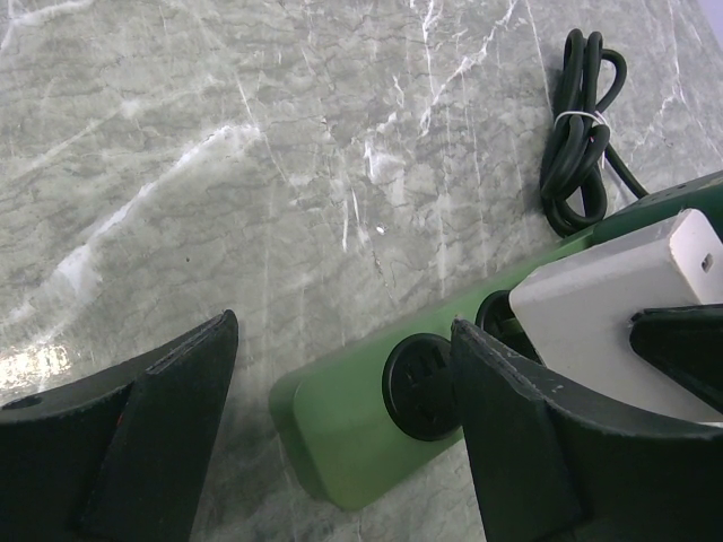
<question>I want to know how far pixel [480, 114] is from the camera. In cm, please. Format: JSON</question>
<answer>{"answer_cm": 27}</answer>
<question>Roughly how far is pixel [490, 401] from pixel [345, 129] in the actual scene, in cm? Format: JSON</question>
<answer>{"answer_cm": 15}</answer>
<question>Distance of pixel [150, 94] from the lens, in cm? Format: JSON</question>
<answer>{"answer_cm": 17}</answer>
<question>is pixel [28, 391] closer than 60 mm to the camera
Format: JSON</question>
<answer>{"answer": false}</answer>
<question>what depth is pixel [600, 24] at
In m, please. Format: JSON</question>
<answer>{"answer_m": 0.39}</answer>
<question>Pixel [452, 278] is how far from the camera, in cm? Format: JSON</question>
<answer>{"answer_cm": 22}</answer>
